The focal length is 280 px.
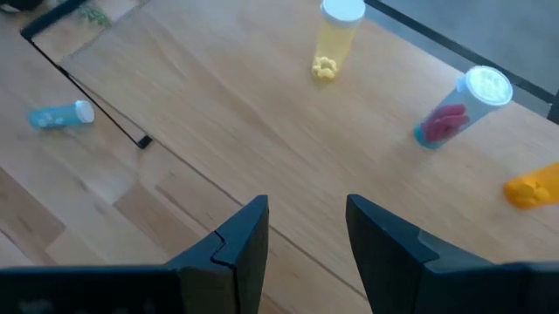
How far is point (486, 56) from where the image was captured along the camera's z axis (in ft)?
5.282

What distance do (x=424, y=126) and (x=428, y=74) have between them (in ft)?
0.204

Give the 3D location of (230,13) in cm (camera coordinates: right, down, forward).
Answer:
(-4.7, -12.5, 24.3)

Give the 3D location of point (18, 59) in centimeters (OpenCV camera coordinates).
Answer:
(-36.1, -13.3, 38.0)

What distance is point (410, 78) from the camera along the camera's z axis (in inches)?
9.03

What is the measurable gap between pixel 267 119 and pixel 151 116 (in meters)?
0.083

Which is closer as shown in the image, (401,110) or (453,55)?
(401,110)

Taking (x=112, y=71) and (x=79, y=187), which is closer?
(x=112, y=71)

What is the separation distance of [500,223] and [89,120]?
42.8cm

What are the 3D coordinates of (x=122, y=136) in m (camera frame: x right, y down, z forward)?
(-0.203, -0.027, 0.351)

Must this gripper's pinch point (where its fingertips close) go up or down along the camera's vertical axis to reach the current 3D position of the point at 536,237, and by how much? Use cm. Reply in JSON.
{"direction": "down", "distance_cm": 3.5}

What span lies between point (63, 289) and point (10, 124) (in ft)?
1.454

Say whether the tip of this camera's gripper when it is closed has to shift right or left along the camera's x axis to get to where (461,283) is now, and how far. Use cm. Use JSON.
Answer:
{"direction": "right", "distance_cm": 2.0}

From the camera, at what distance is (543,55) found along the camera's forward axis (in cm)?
163.8

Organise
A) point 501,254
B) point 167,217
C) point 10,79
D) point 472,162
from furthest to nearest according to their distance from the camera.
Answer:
1. point 10,79
2. point 167,217
3. point 472,162
4. point 501,254

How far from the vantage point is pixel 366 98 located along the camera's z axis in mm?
220

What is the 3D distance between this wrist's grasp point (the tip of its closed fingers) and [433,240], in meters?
0.048

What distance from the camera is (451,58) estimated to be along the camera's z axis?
5.207ft

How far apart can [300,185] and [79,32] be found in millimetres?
425

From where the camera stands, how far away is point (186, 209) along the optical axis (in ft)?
1.062

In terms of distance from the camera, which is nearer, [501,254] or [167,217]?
[501,254]

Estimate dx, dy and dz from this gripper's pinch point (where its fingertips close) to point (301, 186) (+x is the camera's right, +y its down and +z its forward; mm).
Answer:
(1, 1, 80)

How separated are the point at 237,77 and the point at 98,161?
0.756ft

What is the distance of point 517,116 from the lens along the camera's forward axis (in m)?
0.221

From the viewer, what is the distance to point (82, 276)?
0.113 ft

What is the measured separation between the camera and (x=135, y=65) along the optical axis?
217 mm

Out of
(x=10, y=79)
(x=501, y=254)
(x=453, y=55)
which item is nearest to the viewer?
(x=501, y=254)
